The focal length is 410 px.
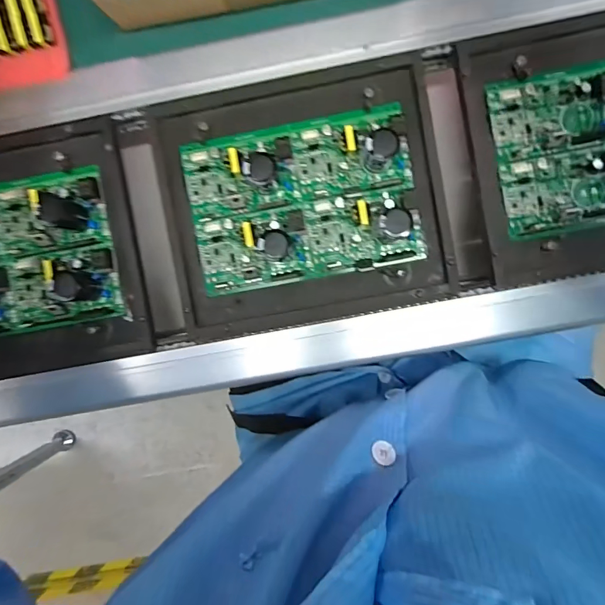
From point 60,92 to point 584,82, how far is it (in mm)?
497

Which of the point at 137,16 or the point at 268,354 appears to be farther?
the point at 268,354

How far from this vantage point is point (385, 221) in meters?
0.357

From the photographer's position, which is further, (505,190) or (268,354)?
(268,354)

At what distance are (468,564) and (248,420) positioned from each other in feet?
1.355

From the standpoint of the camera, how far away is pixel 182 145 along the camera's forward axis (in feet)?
1.310

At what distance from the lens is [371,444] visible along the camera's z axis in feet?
1.057

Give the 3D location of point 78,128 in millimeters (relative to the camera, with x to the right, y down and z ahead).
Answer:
(-220, -170, 398)

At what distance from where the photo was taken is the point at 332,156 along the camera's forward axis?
395 millimetres

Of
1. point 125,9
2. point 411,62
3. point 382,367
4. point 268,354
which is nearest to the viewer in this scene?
point 125,9

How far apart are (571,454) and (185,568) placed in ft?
0.838

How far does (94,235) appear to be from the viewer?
41.2 cm

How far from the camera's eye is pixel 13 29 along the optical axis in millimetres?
371

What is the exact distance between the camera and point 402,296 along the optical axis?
1.294 feet

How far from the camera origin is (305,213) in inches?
15.77

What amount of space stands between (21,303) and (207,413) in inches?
31.58

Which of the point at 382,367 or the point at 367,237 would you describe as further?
the point at 382,367

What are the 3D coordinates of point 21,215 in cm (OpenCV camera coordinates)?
(-28.8, -8.9, 41.5)

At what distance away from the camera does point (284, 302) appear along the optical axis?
1.334 ft

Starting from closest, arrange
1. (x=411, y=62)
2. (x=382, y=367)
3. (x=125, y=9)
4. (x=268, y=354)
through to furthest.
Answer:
(x=125, y=9), (x=411, y=62), (x=382, y=367), (x=268, y=354)

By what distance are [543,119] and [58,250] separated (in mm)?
492

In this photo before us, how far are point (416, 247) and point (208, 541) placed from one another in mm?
303

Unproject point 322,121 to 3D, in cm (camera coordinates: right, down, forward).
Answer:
(1.9, -17.7, 39.7)
